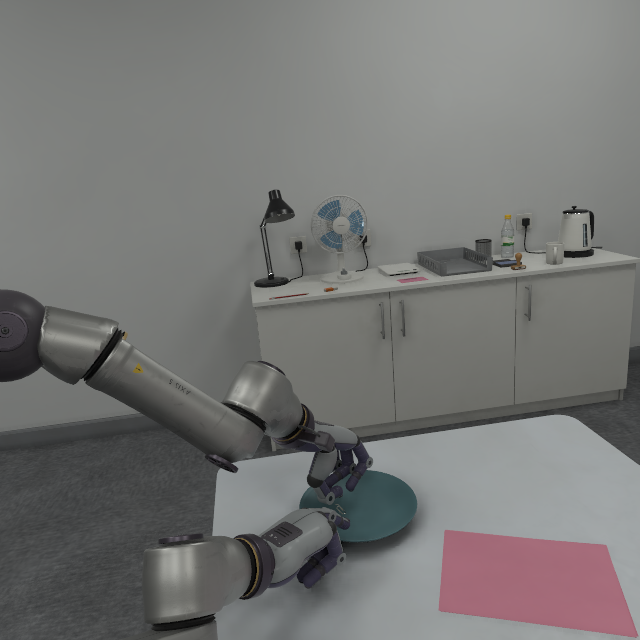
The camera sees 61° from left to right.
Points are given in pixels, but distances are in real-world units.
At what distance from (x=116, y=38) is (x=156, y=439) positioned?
1877mm

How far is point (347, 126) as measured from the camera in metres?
2.626

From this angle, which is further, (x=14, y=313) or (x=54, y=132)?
(x=54, y=132)

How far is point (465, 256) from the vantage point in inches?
111.20

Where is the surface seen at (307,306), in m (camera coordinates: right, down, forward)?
(-0.054, -0.059, 2.378)

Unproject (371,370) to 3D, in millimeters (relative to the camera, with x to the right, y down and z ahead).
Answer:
(236, 231, 2502)

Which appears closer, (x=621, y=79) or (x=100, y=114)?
(x=100, y=114)

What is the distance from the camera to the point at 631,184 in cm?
291.3

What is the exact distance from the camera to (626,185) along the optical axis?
2.911 metres

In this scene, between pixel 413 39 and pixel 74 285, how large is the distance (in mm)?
1991

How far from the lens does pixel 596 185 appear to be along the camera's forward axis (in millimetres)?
2886

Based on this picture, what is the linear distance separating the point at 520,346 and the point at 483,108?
1.182 metres

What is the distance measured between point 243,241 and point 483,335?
4.057ft

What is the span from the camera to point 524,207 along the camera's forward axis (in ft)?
9.388

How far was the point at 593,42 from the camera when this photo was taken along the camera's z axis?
268.8cm

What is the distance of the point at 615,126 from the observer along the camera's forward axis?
2816mm

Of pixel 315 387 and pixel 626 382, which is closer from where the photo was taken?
pixel 315 387

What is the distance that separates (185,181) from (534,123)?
5.761 feet

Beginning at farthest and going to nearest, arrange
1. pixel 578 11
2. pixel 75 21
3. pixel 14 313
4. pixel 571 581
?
pixel 578 11
pixel 75 21
pixel 571 581
pixel 14 313

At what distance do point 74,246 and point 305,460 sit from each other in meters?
2.048

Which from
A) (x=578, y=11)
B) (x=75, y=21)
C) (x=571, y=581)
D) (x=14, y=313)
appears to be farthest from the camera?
(x=578, y=11)

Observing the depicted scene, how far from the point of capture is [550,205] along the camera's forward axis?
113.35 inches

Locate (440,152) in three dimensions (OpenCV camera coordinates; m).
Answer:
(0.600, -0.834, 2.723)
